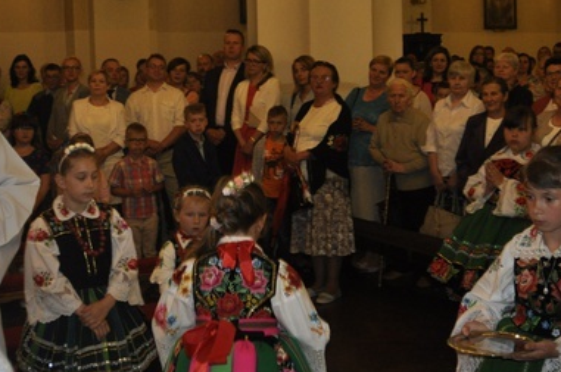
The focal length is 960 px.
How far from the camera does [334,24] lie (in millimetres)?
8506

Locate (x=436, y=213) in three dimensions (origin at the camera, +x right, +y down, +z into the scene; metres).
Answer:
(1.20, 0.21, 7.41)

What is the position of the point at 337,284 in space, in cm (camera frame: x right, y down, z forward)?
(46, 79, 770)

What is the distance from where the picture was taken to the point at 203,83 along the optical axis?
31.0ft

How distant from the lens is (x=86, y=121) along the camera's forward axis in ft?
29.7

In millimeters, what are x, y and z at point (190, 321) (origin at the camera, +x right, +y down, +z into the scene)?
(-371, 558, 3962)

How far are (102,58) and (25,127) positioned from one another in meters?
5.53

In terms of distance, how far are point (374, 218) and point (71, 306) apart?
13.6 ft

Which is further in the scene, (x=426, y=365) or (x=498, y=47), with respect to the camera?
(x=498, y=47)

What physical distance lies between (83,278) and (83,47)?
9760 mm

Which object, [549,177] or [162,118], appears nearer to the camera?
[549,177]

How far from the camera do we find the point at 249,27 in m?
8.75

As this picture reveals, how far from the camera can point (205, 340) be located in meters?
3.76

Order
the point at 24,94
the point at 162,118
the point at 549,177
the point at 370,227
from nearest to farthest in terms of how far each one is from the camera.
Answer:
the point at 549,177
the point at 370,227
the point at 162,118
the point at 24,94

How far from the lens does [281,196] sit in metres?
7.65

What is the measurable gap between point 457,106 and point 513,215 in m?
1.92

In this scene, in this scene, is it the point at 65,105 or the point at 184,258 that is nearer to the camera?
the point at 184,258

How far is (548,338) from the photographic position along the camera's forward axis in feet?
11.5

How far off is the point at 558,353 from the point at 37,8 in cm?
1213

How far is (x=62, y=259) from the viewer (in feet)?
15.1

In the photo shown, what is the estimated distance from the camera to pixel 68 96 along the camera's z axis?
10.4m

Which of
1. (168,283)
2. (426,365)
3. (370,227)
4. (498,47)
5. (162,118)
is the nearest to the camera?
(168,283)

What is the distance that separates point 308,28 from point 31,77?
531 cm
